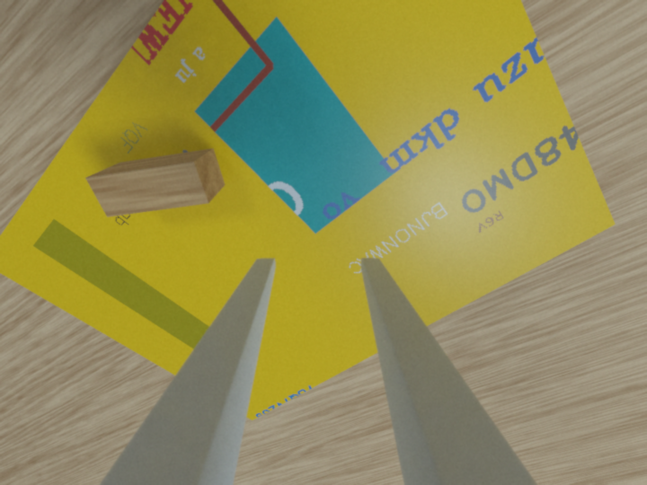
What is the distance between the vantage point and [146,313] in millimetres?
237

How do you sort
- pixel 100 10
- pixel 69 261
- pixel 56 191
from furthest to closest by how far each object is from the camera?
pixel 69 261 → pixel 56 191 → pixel 100 10

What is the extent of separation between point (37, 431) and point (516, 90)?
1.757 feet

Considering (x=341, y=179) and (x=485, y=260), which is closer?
(x=341, y=179)

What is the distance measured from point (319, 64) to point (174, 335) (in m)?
0.23

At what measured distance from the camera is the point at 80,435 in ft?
1.08

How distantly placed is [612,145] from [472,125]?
0.279 feet

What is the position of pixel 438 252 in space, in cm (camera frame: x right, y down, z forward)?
(8.0, 0.7, 20.7)

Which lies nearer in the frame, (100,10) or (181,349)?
(100,10)

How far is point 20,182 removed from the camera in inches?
7.30

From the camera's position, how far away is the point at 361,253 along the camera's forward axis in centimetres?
20.8

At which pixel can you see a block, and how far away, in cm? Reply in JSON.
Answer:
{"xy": [158, 182], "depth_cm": 15.1}

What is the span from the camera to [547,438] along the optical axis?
32.8 cm

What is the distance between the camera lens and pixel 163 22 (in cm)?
14.3

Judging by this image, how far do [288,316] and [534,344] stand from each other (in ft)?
0.69

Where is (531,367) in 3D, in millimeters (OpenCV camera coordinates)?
(188, 114, 269)

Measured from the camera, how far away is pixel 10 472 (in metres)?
0.38

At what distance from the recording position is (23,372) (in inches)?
10.91
